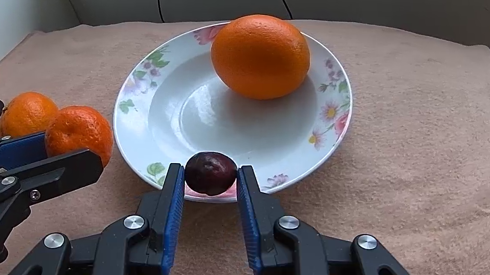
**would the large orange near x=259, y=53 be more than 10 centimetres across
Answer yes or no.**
No.

